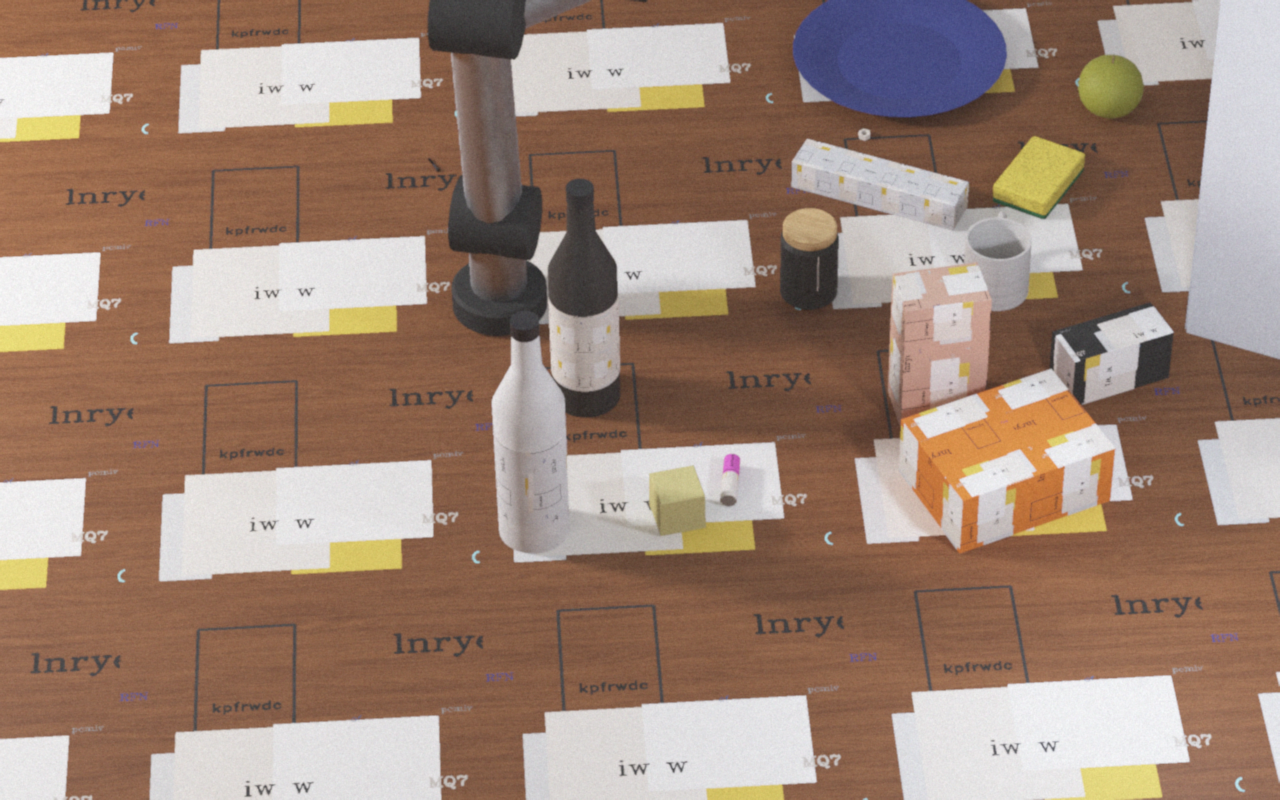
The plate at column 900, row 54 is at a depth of 476 cm.
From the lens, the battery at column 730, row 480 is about 420 cm away.
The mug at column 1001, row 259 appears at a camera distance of 437 cm.
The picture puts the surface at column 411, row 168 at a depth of 462 cm.
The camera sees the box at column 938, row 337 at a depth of 419 cm.
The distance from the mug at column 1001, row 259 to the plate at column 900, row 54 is 48 cm.
